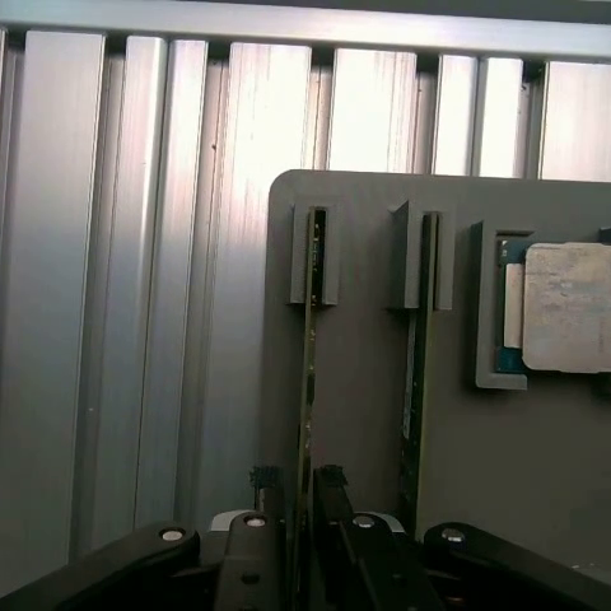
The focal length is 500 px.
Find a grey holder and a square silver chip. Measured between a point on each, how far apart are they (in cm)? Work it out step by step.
Grey holder: at (570, 484), depth: about 17.9 cm
Square silver chip: at (581, 309), depth: about 16.6 cm
Difference across the image: about 6.3 cm
Depth difference = 17.9 - 16.6 = 1.3 cm
Total distance = sqrt(difference across the image^2 + depth difference^2) = sqrt(6.3^2 + 1.3^2) = 6.4 cm
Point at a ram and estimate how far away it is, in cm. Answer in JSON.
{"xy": [307, 381], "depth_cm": 15.8}
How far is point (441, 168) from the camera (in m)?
0.187
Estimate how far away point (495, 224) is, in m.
0.171
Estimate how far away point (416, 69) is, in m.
0.191
